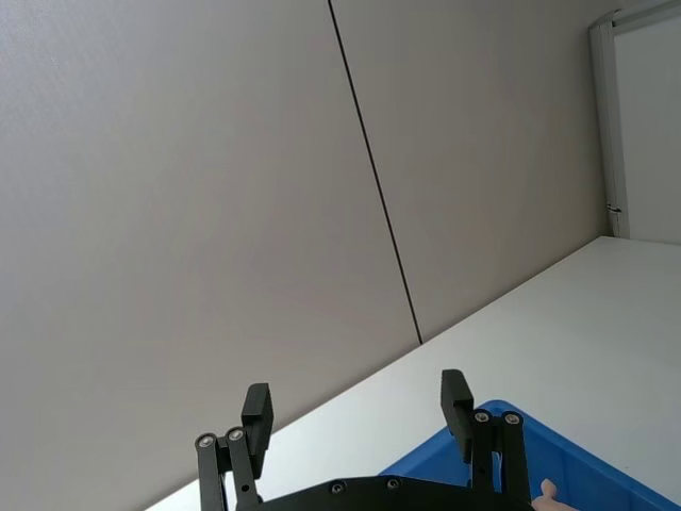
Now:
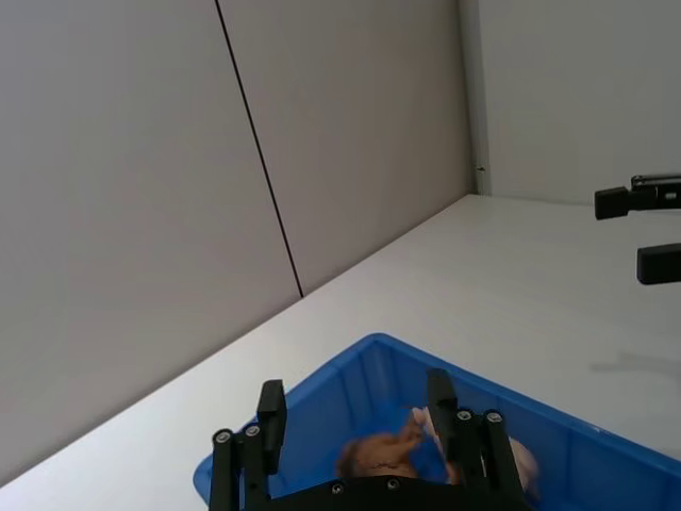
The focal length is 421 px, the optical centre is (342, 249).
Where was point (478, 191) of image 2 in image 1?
[613, 232]
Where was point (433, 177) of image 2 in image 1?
[560, 220]
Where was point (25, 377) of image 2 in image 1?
[190, 402]
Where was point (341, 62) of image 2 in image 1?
[463, 116]
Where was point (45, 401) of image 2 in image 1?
[203, 424]
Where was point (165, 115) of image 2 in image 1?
[304, 182]
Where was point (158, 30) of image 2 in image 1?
[301, 110]
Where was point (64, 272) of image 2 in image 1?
[222, 317]
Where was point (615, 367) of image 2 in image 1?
out of view
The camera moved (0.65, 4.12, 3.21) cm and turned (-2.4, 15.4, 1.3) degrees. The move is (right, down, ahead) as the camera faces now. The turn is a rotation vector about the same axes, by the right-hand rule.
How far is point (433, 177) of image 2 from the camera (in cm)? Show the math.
In image 1: (560, 220)
Lens distortion: small
Without the rotation = (560, 220) rotated by (2.4, -15.4, -1.3) degrees = (431, 202)
Disparity in y = 202 - 177 = 25 px
Pixels from centre = 202 - 249 = -47 px
Depth = (focal length * move down - pixels from centre * move ahead) / disparity = (421 * 4.12 - (-47) * 3.21) / 25 = (1734.52 - (-150.87)) / 25 = 1885.39 / 25 = 75.4 cm
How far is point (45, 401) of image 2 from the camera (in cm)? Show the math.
In image 1: (203, 424)
Lens distortion: small
Without the rotation = (203, 424) rotated by (2.4, -15.4, -1.3) degrees = (70, 431)
Disparity in y = 431 - 401 = 30 px
Pixels from centre = 431 - 249 = 182 px
Depth = (focal length * move down - pixels from centre * move ahead) / disparity = (421 * 4.12 - 182 * 3.21) / 30 = (1734.52 - 584.22) / 30 = 1150.3 / 30 = 38.3 cm
